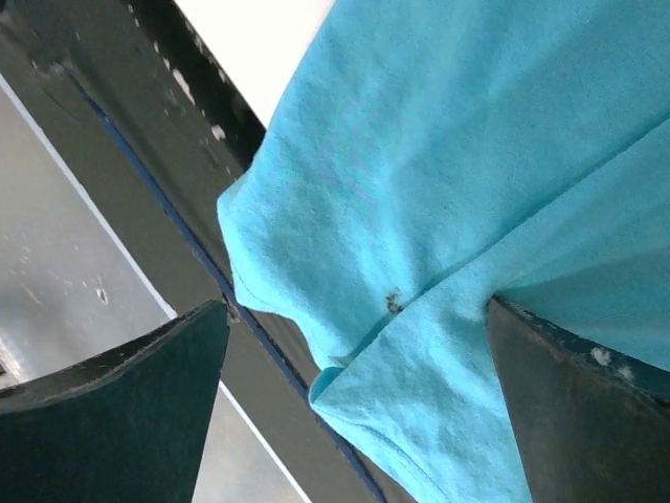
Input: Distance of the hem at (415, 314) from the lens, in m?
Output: 0.154 m
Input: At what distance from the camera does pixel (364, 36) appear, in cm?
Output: 13.5 cm
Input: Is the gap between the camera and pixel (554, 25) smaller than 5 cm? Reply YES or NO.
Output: NO
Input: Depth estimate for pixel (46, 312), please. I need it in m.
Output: 0.396 m
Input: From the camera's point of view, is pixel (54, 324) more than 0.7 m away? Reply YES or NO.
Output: NO
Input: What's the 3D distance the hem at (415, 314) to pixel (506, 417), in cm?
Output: 4.9 cm
